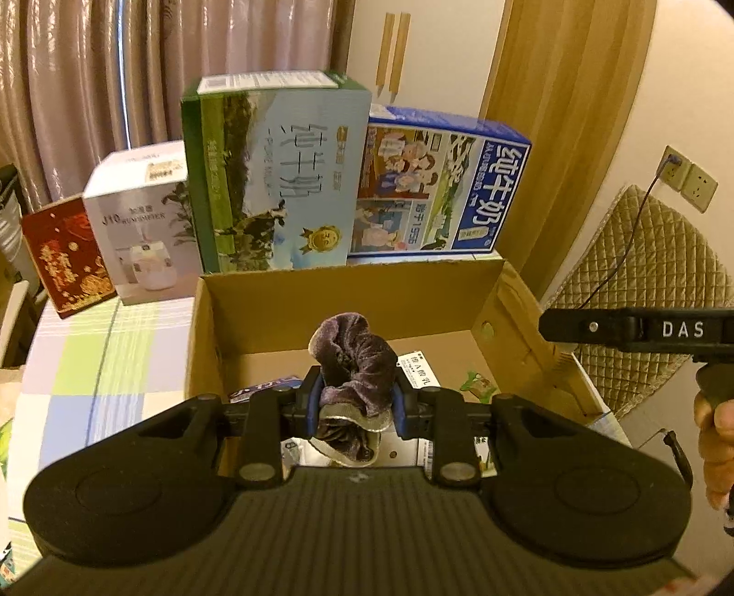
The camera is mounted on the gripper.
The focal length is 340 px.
Input: What is the depth value of the spot at <511, 555>? I need it in centimetres.
Output: 3.7 centimetres
Input: Camera-to-spot at <301, 110> range? I need it in centimetres.
Output: 31.5 centimetres
Input: Say which is more distant from the camera: the spot at <564, 246> or the spot at <413, 94>.
Output: The spot at <564, 246>
Input: Estimate depth: the spot at <241, 192>. I need it in centimetres.
Output: 36.1 centimetres
